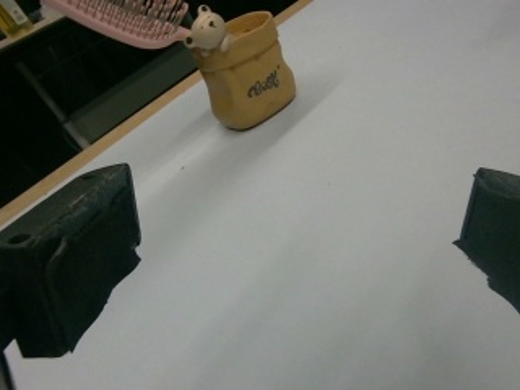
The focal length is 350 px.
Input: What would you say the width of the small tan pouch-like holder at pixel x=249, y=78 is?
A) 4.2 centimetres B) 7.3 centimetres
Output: B
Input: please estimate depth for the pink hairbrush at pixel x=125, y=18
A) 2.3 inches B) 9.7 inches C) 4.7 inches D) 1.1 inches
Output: B
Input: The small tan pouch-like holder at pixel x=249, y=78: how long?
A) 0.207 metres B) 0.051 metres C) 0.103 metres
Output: C
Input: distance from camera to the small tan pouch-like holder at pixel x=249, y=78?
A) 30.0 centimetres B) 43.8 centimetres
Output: A
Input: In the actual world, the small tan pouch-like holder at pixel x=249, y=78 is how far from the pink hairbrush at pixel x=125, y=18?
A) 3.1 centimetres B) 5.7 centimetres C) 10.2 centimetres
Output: C
